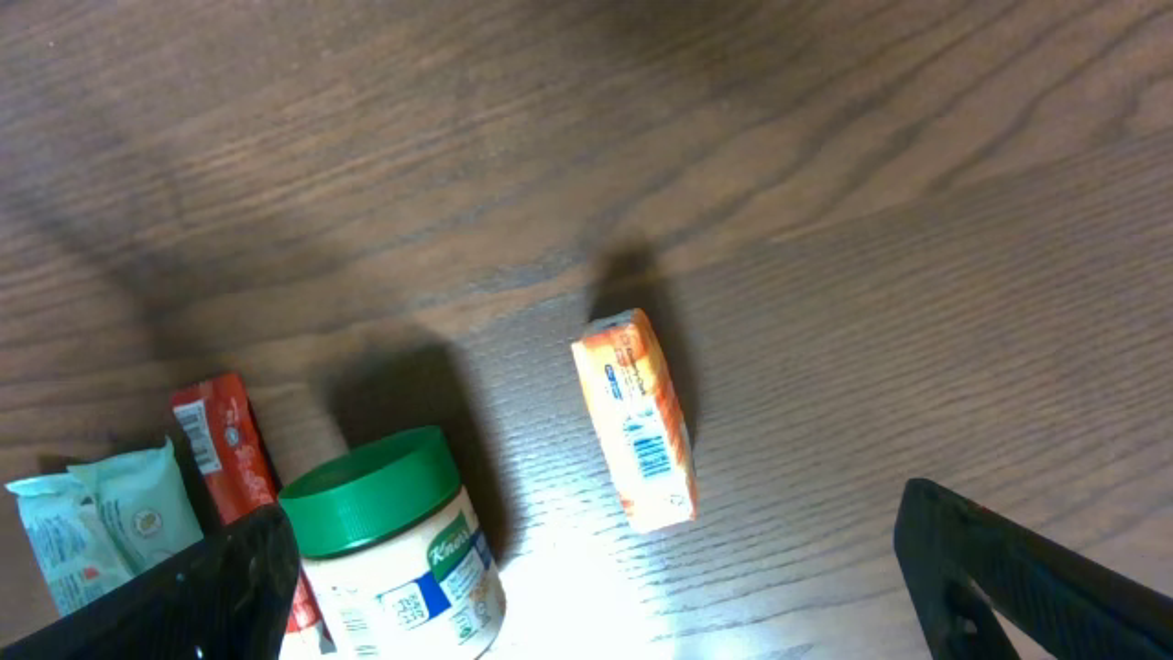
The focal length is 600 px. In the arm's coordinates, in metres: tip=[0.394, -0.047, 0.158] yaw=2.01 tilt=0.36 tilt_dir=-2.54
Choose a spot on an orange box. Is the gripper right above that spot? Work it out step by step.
Orange box: at (625, 378)
Where the gripper would land: (602, 403)
Offset right in the picture ≈ 0.008 m
Offset up in the picture ≈ 0.008 m
Picture right, in the arm's axes = (cos(yaw), sin(yaw)) = (cos(2.01), sin(2.01)) = (-0.425, 0.905)
Picture up, in the arm's axes = (-sin(yaw), cos(yaw)) = (-0.905, -0.425)
Move = offset right * picture right + offset up * picture up = 0.008 * (-0.425, 0.905) + 0.008 * (-0.905, -0.425) = (-0.011, 0.004) m
New position = tip + move = (0.394, -0.047) + (-0.011, 0.004) = (0.383, -0.043) m
Distance to move = sqrt((-0.011)^2 + 0.004^2) = 0.012 m
Lined up (within 0.02 m)? 0.012 < 0.02, so yes
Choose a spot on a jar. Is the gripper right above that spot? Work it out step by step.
Jar: at (396, 560)
Where the gripper would land: (602, 403)
Offset right in the picture ≈ -0.072 m
Offset up in the picture ≈ -0.056 m
Picture right, in the arm's axes = (cos(yaw), sin(yaw)) = (cos(2.01), sin(2.01)) = (-0.425, 0.905)
Picture up, in the arm's axes = (-sin(yaw), cos(yaw)) = (-0.905, -0.425)
Move = offset right * picture right + offset up * picture up = -0.072 * (-0.425, 0.905) + (-0.056) * (-0.905, -0.425) = (0.081, -0.041) m
New position = tip + move = (0.394, -0.047) + (0.081, -0.041) = (0.475, -0.088) m
Distance to move = sqrt(0.081^2 + (-0.041)^2) = 0.091 m
Lined up (within 0.02 m)? 0.091 >= 0.02, so no
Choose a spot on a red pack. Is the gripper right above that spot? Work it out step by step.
Red pack: at (209, 406)
Where the gripper would land: (602, 403)
Offset right in the picture ≈ -0.178 m
Offset up in the picture ≈ -0.015 m
Picture right, in the arm's axes = (cos(yaw), sin(yaw)) = (cos(2.01), sin(2.01)) = (-0.425, 0.905)
Picture up, in the arm's axes = (-sin(yaw), cos(yaw)) = (-0.905, -0.425)
Move = offset right * picture right + offset up * picture up = -0.178 * (-0.425, 0.905) + (-0.015) * (-0.905, -0.425) = (0.089, -0.155) m
New position = tip + move = (0.394, -0.047) + (0.089, -0.155) = (0.483, -0.202) m
Distance to move = sqrt(0.089^2 + (-0.155)^2) = 0.179 m
Lined up (within 0.02 m)? 0.179 >= 0.02, so no
